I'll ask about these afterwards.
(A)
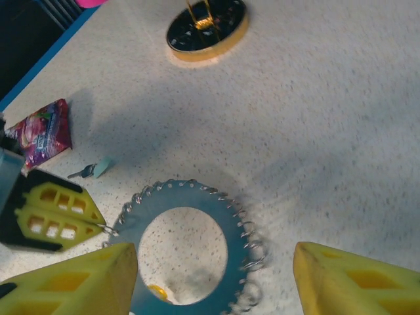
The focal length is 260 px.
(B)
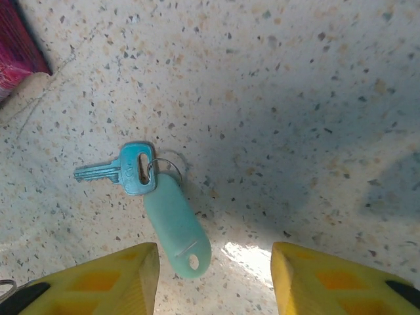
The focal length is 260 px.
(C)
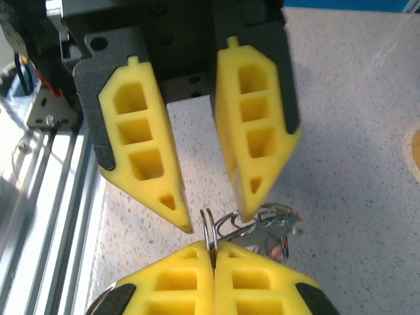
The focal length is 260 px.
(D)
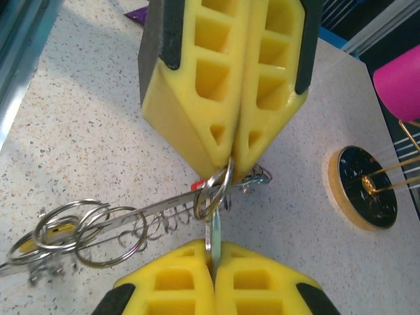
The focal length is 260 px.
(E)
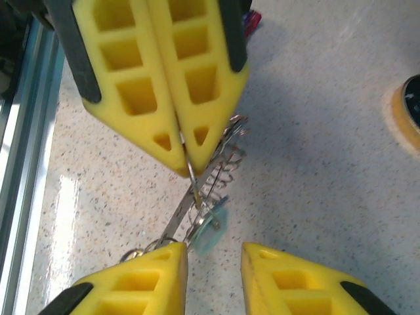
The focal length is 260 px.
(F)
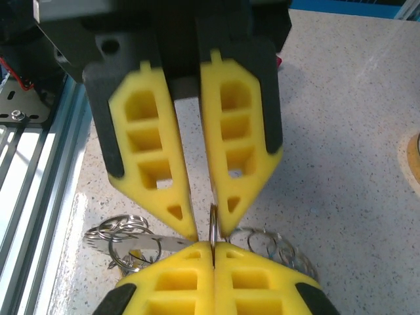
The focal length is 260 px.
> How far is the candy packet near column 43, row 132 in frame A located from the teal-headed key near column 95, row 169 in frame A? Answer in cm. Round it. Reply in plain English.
Looks like 14 centimeters.
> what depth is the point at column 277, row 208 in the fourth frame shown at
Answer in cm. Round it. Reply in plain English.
I'd say 36 centimeters.
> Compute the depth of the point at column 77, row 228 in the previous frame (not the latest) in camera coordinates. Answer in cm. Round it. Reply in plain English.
Approximately 24 centimeters.
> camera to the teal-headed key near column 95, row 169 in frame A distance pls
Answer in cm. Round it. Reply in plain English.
40 centimeters.
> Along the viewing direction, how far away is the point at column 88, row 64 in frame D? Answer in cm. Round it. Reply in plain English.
Around 31 centimeters.
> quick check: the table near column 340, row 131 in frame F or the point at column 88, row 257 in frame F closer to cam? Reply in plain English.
The closer one is the point at column 88, row 257 in frame F.
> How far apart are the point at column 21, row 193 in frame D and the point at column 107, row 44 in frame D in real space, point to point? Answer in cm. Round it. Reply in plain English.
roughly 22 centimeters
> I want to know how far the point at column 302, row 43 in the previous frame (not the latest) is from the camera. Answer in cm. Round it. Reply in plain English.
Roughly 41 centimeters from the viewpoint.
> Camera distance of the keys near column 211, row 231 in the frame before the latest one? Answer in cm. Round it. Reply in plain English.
Maybe 26 centimeters.
